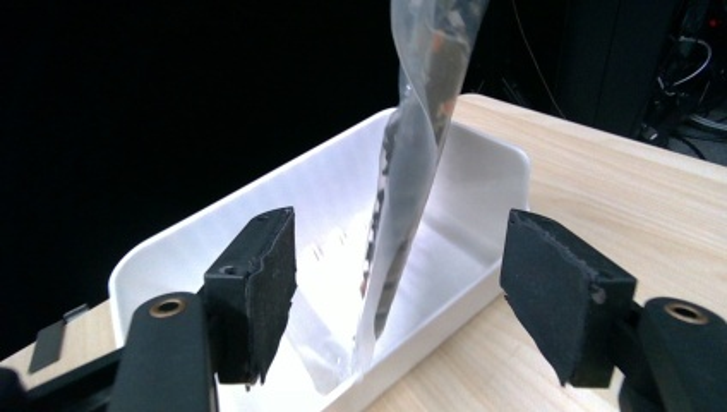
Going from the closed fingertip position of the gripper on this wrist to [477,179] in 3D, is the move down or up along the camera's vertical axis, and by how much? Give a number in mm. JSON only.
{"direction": "up", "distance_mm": 28}

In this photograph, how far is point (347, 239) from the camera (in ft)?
1.078

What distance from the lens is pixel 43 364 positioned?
1.002 ft

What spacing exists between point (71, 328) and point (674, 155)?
554 millimetres

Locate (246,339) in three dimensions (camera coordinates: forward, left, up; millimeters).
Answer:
(71, 22, -25)

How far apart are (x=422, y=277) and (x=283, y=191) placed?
0.125 m

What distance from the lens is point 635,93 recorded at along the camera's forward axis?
108.8 cm

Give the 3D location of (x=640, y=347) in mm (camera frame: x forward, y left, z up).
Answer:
(62, -47, -24)

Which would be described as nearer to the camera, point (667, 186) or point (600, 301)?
point (600, 301)

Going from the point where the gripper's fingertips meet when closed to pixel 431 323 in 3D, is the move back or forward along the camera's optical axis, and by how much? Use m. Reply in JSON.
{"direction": "forward", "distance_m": 0.090}

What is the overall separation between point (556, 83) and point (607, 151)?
42.87 inches

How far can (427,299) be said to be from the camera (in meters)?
0.269

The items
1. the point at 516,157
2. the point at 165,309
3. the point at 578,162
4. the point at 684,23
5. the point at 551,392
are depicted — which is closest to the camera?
the point at 165,309

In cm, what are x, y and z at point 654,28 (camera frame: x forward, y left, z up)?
(96.9, -76.6, 46.8)

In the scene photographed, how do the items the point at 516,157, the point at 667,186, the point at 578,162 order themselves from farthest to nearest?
1. the point at 578,162
2. the point at 667,186
3. the point at 516,157

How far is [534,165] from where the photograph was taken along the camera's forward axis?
350 mm

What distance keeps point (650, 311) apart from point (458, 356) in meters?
0.180

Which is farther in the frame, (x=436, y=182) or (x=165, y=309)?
(x=436, y=182)

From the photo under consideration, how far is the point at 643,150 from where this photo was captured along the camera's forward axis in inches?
13.11

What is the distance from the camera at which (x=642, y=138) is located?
3.801ft

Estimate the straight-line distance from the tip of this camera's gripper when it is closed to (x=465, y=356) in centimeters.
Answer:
15.1

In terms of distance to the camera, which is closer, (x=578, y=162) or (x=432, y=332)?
(x=432, y=332)

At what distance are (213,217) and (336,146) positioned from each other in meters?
0.110

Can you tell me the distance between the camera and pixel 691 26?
1.175 m

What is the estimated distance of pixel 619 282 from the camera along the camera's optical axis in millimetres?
66

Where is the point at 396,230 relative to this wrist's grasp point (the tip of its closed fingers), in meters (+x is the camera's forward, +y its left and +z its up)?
(0.021, -0.004, 0.000)

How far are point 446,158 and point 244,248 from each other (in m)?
0.229
